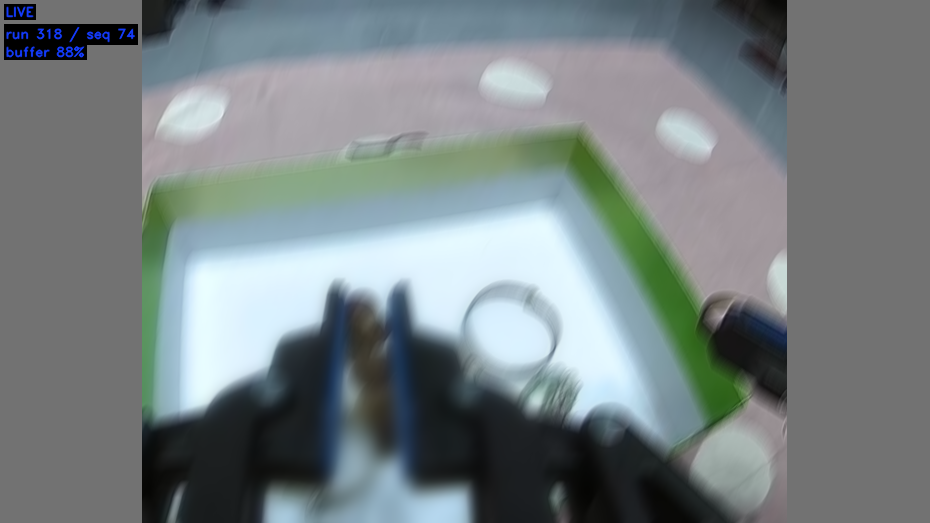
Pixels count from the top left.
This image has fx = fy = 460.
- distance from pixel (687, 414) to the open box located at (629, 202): 129 mm.
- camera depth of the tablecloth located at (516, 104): 426 mm.
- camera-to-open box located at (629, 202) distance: 263 mm.
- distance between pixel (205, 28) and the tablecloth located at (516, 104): 1427 mm.
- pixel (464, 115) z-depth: 402 mm.
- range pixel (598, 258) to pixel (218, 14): 1676 mm.
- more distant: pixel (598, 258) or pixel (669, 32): Pixel (669, 32).
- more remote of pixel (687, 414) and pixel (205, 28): Pixel (205, 28).
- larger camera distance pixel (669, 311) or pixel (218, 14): Pixel (218, 14).
